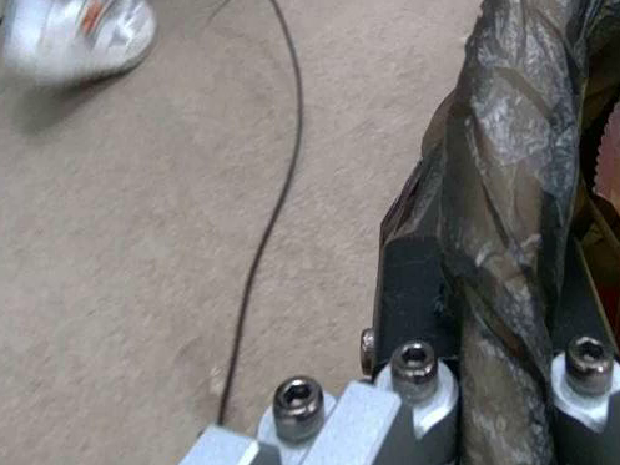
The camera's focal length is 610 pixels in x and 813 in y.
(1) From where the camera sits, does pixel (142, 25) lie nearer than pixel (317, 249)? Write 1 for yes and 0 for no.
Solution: 0
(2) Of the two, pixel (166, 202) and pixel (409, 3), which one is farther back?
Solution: pixel (409, 3)
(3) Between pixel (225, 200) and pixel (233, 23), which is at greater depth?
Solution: pixel (233, 23)
